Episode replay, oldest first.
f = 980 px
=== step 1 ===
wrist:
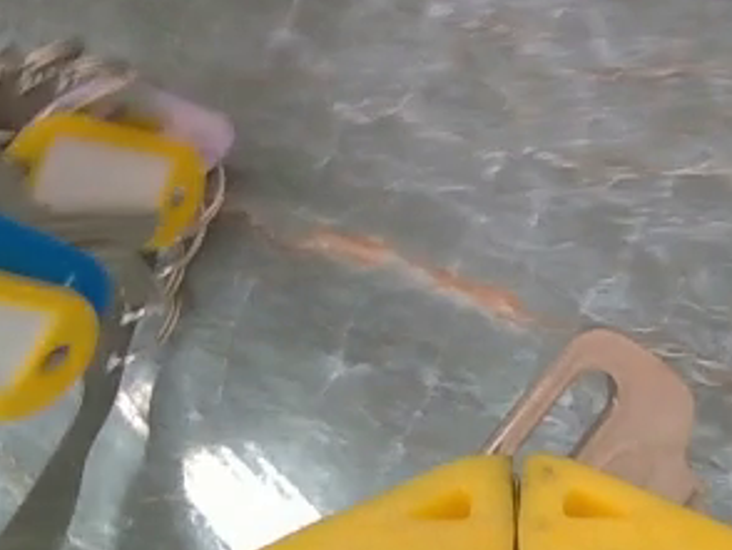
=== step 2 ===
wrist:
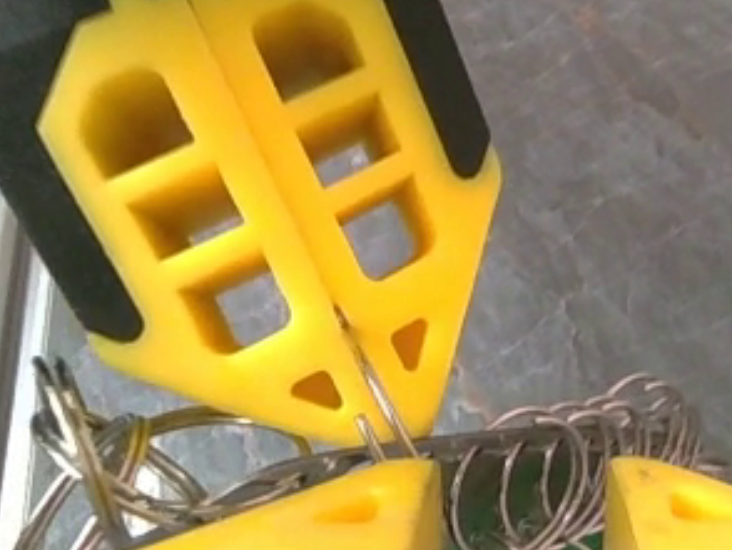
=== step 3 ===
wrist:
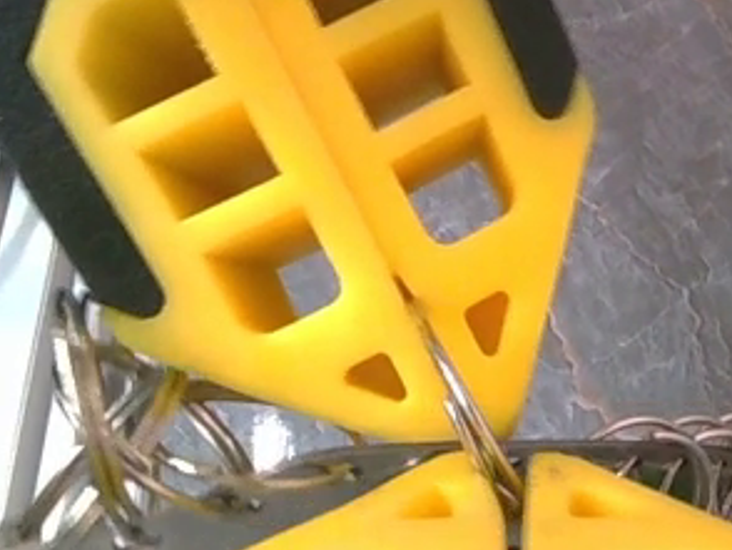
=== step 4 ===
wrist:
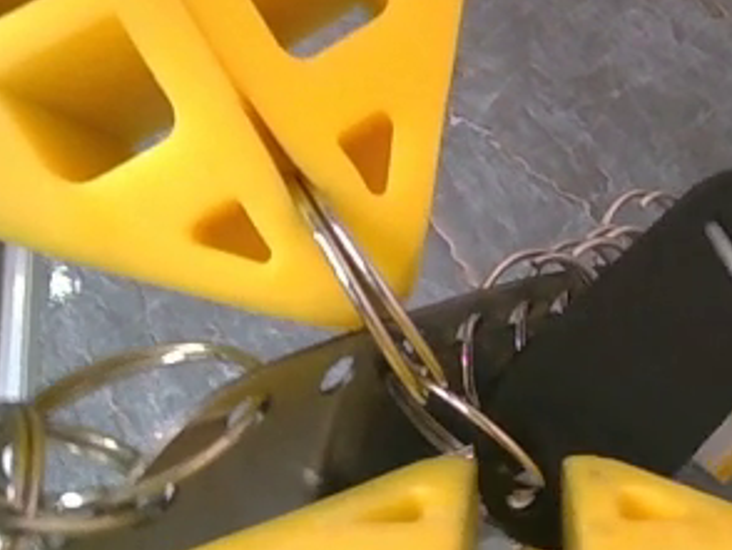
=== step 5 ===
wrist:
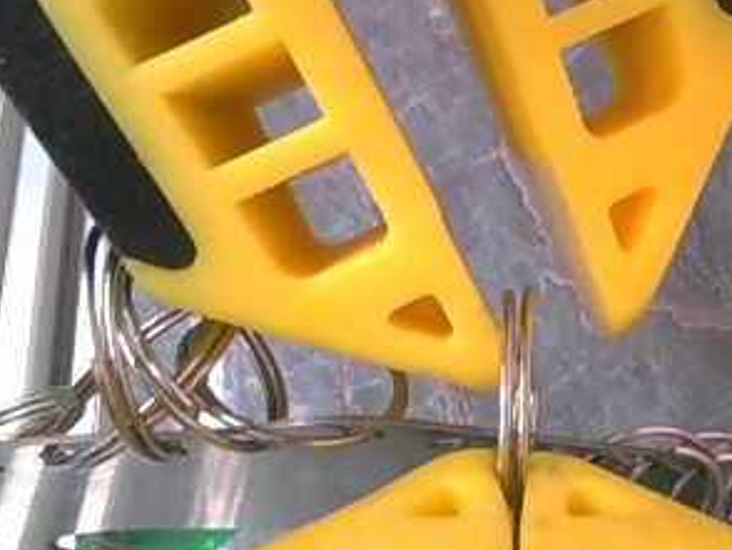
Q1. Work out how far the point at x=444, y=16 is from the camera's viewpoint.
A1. 0.301 m

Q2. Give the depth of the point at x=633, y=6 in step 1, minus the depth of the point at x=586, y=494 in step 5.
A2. 0.115 m

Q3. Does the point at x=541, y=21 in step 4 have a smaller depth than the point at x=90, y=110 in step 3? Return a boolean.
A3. False

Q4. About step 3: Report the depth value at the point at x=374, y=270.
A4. 0.097 m

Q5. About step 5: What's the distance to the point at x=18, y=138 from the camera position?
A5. 0.316 m

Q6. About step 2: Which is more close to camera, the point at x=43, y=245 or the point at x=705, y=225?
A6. The point at x=43, y=245

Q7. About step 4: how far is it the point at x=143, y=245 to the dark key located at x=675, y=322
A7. 0.054 m

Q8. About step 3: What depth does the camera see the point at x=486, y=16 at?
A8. 0.092 m

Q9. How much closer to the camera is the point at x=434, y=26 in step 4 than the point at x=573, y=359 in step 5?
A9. 0.168 m

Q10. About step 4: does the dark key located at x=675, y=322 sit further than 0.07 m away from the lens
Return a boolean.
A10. True

